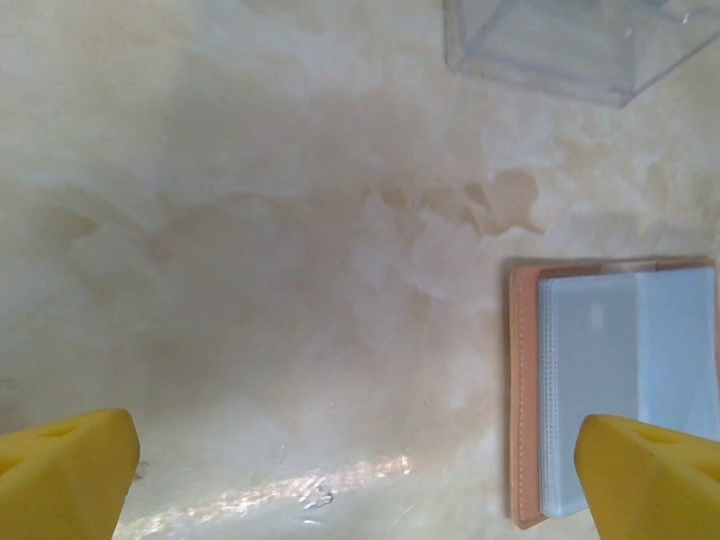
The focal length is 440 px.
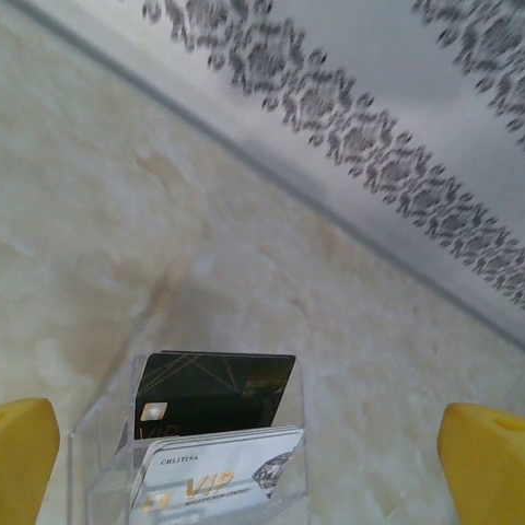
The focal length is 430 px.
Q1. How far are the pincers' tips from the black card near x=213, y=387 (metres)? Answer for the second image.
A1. 0.111 m

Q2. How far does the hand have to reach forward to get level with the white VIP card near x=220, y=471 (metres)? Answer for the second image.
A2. 0.067 m

